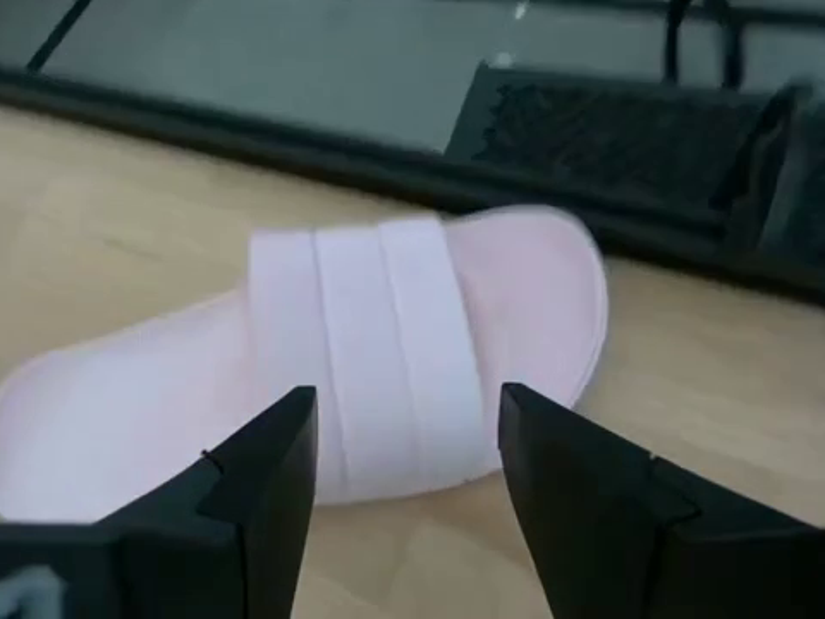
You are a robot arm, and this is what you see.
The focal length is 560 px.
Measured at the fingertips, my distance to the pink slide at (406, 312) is 7 centimeters.
